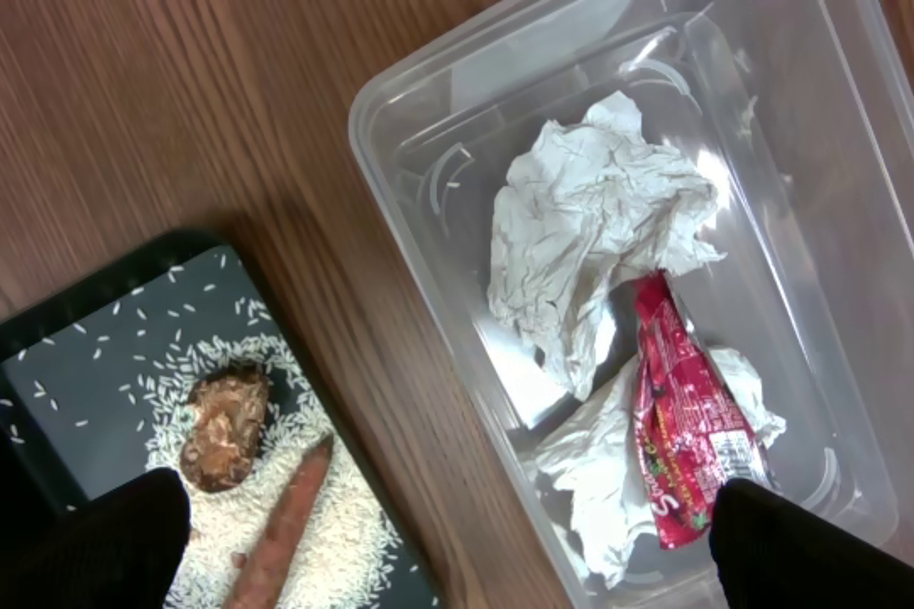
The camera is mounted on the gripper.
Q1. the brown stick seen at (259,582) less than 30 centimetres from the end effector fingertips
A1. yes

Q2. How much more must the gripper move forward for its fingers to be level with the black tray seen at (7,488)? Roughly is fine.
A2. about 15 centimetres

Q3. Right or left: which way to slide the gripper toward the black tray seen at (7,488)?
A3. left

Q4. Compute the lateral displacement of the red wrapper seen at (696,445) from the center of the fingertips. Roughly is fine.
A4. 12 centimetres right

Q5. how far forward along the approach axis is the red wrapper seen at (696,445) relative to the finger tips
Roughly is fine.
A5. about 14 centimetres

